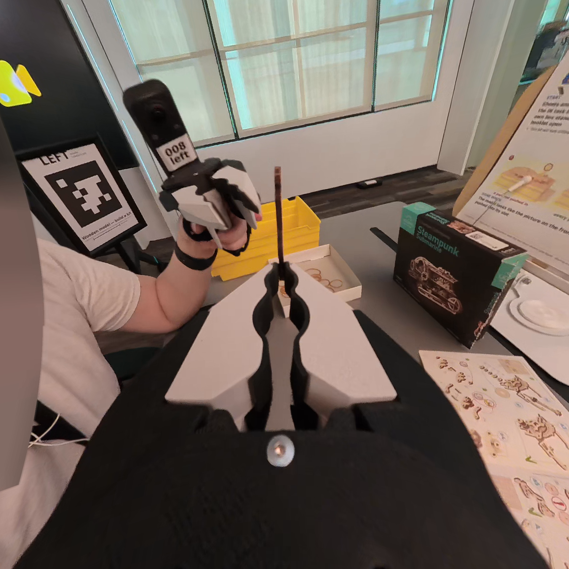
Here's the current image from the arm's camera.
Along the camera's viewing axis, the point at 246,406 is 0.07 metres out.
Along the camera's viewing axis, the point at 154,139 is 0.25 metres out.
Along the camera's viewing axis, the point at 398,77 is 2.56 metres out.
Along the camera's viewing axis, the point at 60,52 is 0.96 metres out.
